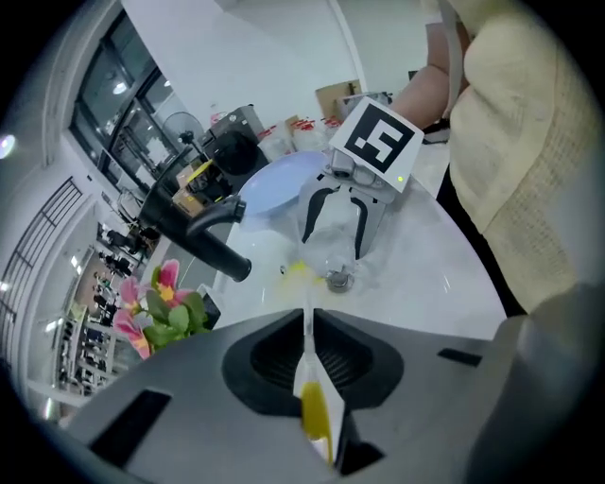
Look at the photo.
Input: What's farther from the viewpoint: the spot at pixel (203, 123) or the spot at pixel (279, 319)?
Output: The spot at pixel (203, 123).
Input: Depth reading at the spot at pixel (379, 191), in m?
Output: 0.155m.
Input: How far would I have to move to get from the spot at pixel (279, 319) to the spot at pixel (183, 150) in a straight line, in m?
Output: 3.281m.
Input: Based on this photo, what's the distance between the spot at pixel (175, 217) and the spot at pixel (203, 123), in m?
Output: 2.451m.
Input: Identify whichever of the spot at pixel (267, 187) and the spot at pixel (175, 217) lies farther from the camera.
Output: The spot at pixel (267, 187).
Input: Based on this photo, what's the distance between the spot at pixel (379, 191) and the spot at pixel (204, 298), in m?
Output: 0.261m.
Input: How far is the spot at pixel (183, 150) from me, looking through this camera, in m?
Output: 1.863m.
